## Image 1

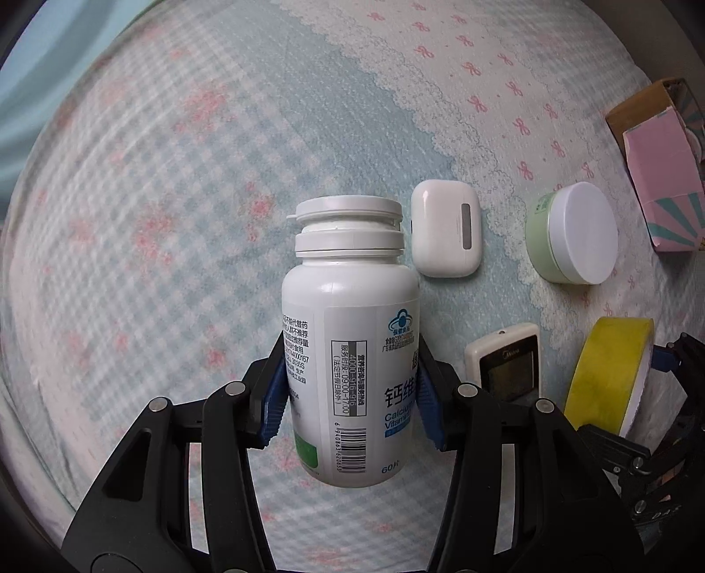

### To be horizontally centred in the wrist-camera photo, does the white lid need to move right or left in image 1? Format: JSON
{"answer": "left"}

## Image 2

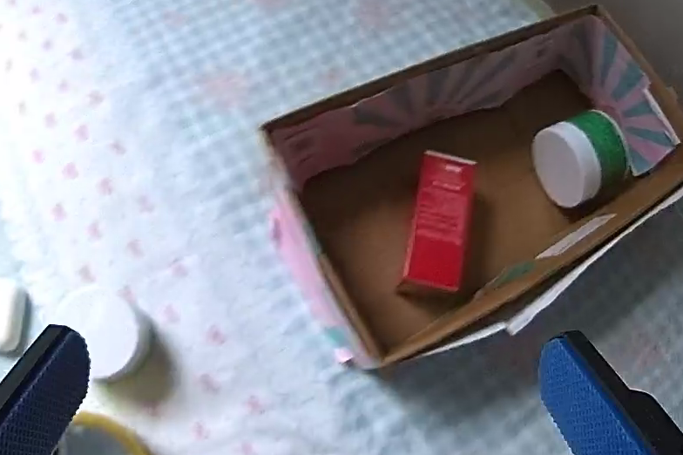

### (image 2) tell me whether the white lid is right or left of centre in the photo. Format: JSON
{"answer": "left"}

